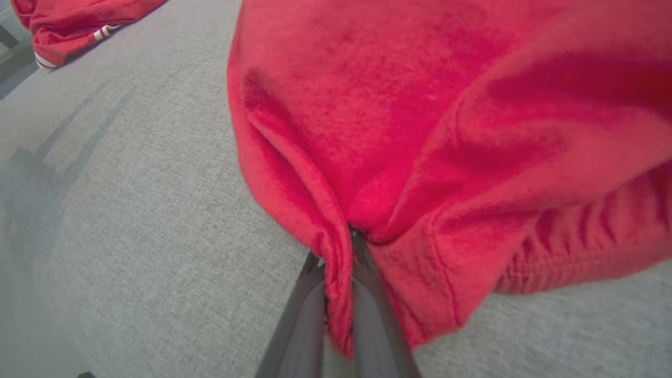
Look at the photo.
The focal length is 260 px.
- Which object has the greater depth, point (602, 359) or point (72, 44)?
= point (72, 44)
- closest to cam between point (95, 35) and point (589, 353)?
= point (589, 353)
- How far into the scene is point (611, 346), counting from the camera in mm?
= 76
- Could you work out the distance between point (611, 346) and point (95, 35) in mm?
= 449
